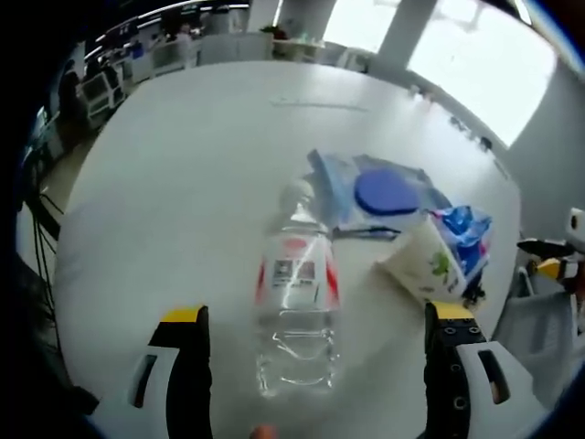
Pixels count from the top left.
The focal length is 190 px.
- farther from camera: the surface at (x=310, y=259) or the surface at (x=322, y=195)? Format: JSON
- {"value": "surface at (x=322, y=195)"}
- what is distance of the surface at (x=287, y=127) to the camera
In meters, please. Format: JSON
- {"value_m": 0.300}
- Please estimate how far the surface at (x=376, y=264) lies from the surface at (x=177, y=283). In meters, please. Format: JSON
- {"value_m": 0.195}
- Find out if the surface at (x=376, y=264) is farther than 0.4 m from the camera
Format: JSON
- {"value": false}
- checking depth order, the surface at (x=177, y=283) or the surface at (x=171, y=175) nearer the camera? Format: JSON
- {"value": "surface at (x=177, y=283)"}
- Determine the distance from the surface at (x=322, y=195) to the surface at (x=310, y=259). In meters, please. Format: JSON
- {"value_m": 0.120}
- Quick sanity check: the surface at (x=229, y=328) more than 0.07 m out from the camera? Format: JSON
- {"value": true}
